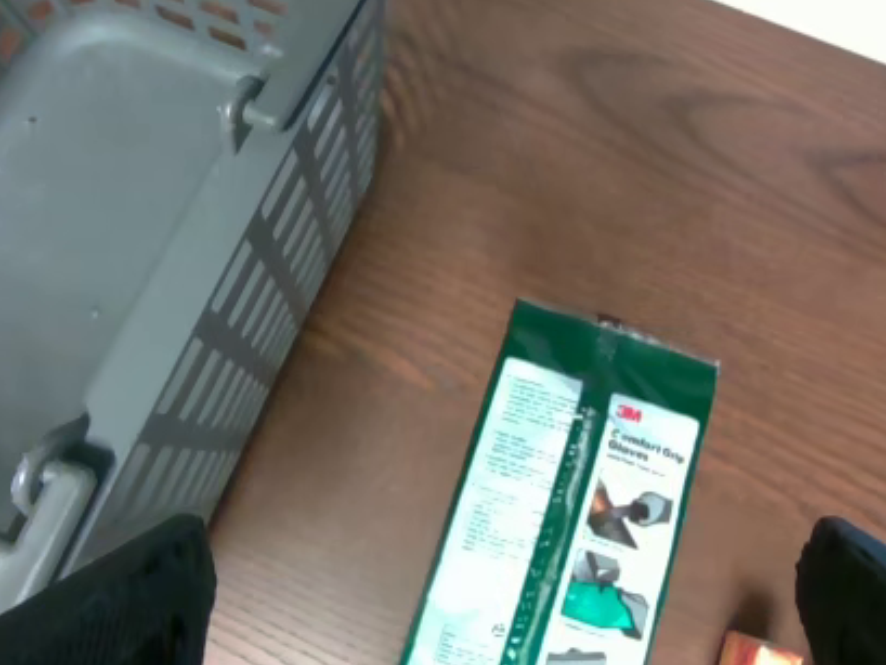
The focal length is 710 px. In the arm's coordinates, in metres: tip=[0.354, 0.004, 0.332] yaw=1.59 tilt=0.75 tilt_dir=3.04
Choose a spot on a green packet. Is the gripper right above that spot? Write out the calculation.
Green packet: pixel (542, 605)
Where the gripper would land: (431, 519)
Error right in the image ≈ 0.064 m
Error up in the image ≈ -0.047 m
Image right, in the arm's axes = (cos(yaw), sin(yaw)) = (cos(1.59), sin(1.59)) = (-0.019, 1.000)
Image up, in the arm's axes = (-sin(yaw), cos(yaw)) = (-1.000, -0.019)
Move = error right * image right + error up * image up = 0.064 * (-0.019, 1.000) + (-0.047) * (-1.000, -0.019) = (0.046, 0.065) m
Goal = tip + move = (0.354, 0.004) + (0.046, 0.065) = (0.400, 0.069) m
Length of the move = sqrt(0.046^2 + 0.065^2) = 0.080 m
Lined up (within 0.02 m)? 0.080 >= 0.02, so no
